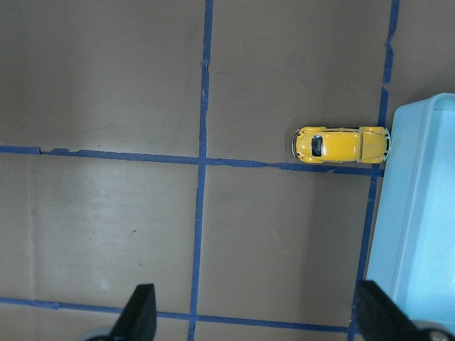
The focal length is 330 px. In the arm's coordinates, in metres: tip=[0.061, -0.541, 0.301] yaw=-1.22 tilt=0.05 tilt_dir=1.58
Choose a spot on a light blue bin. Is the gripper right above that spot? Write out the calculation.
Light blue bin: at (411, 266)
Spot straight below the gripper: (247, 190)
Error right in the picture: about 0.231 m
Error up in the picture: about -0.112 m
Picture right, in the arm's axes = (cos(yaw), sin(yaw)) = (cos(-1.22), sin(-1.22)) = (0.344, -0.939)
Picture up, in the arm's axes = (-sin(yaw), cos(yaw)) = (0.939, 0.344)
Move = error right * picture right + error up * picture up = 0.231 * (0.344, -0.939) + (-0.112) * (0.939, 0.344) = (-0.026, -0.255) m
Target = tip + move = (0.061, -0.541) + (-0.026, -0.255) = (0.035, -0.796) m
Distance to move = sqrt((-0.026)^2 + (-0.255)^2) = 0.256 m
Lined up (within 0.02 m)? 0.256 >= 0.02, so no
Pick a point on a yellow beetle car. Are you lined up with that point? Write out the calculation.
Yellow beetle car: at (316, 145)
Spot straight below the gripper: (247, 190)
Error right in the picture: about 0.088 m
Error up in the picture: about 0.063 m
Picture right, in the arm's axes = (cos(yaw), sin(yaw)) = (cos(-1.22), sin(-1.22)) = (0.344, -0.939)
Picture up, in the arm's axes = (-sin(yaw), cos(yaw)) = (0.939, 0.344)
Move = error right * picture right + error up * picture up = 0.088 * (0.344, -0.939) + 0.063 * (0.939, 0.344) = (0.089, -0.061) m
Target = tip + move = (0.061, -0.541) + (0.089, -0.061) = (0.150, -0.602) m
Distance to move = sqrt(0.089^2 + (-0.061)^2) = 0.108 m
Lined up (within 0.02 m)? 0.108 >= 0.02, so no
